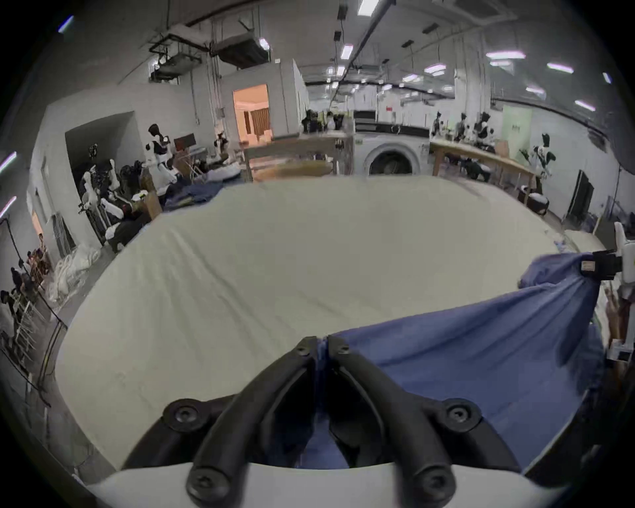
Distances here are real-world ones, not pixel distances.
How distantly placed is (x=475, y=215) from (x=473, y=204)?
11.3 centimetres

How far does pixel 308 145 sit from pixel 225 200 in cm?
82.3

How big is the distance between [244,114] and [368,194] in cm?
621.6

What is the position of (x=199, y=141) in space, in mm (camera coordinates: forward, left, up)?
(4202, 3483, 3337)

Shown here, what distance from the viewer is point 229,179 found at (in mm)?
3226

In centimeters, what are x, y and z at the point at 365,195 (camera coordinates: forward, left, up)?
(65.3, -17.5, 21.6)

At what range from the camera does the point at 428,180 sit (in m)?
0.81

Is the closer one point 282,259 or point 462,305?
point 462,305

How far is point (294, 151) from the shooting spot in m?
1.27

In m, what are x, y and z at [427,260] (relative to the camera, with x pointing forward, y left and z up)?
(0.362, -0.235, -0.013)

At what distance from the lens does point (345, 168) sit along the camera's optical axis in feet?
4.52

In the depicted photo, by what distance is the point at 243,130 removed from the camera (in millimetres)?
4872

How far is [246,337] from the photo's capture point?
0.25 m

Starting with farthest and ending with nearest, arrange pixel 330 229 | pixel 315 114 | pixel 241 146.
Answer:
1. pixel 315 114
2. pixel 241 146
3. pixel 330 229

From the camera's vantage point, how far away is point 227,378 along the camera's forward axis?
202mm

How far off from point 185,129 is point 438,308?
6201 mm

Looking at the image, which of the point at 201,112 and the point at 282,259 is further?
the point at 201,112

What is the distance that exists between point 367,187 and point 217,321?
0.71 metres

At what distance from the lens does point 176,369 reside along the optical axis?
20.0cm

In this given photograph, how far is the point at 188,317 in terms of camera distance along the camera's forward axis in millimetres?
277

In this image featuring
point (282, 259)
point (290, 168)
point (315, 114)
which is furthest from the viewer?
point (315, 114)

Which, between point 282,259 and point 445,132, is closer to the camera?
point 282,259

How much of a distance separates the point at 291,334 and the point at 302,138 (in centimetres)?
133.5
